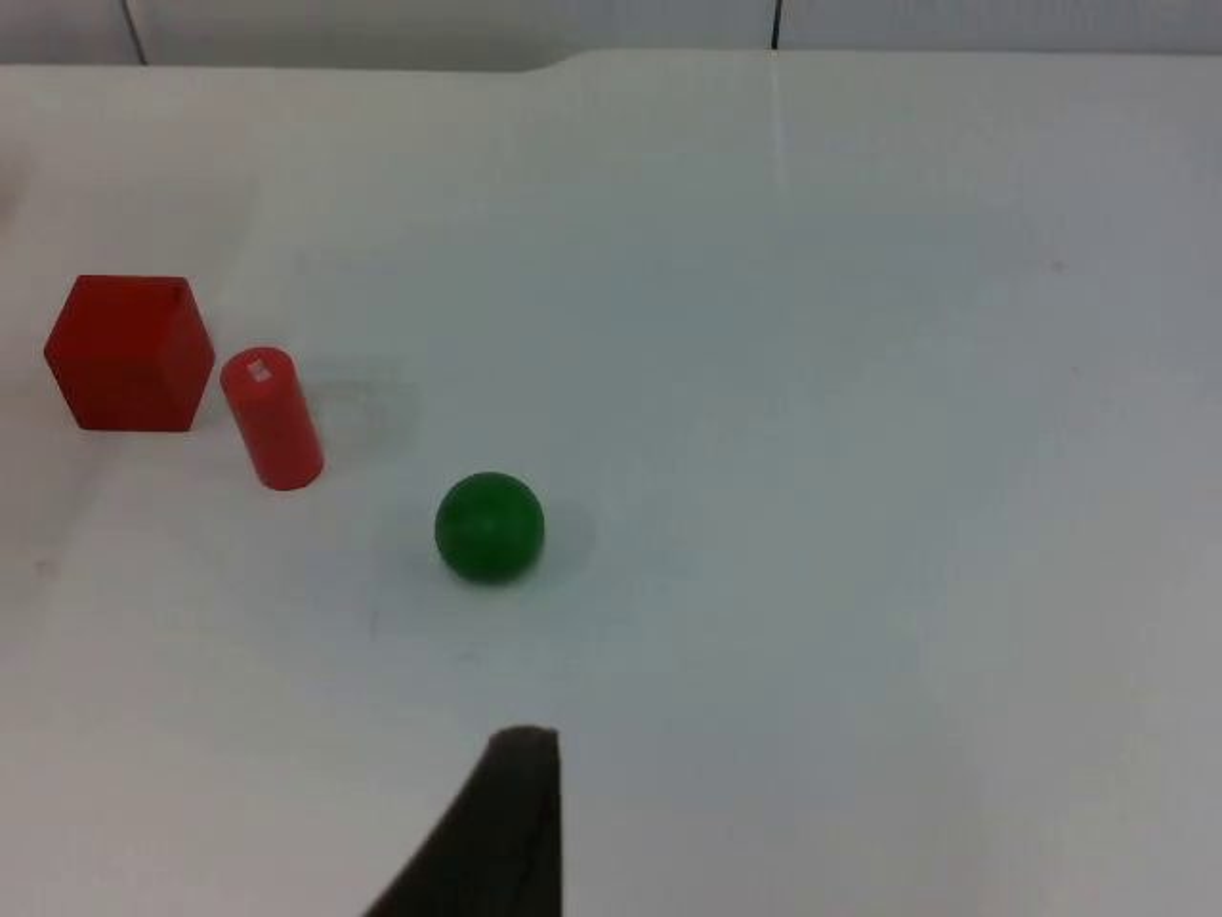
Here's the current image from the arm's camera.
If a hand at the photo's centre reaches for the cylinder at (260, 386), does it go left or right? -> Left
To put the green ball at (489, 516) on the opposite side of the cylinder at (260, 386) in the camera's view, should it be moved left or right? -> Left
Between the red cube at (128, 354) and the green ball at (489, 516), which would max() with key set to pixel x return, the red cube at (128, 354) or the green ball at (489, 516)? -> The green ball
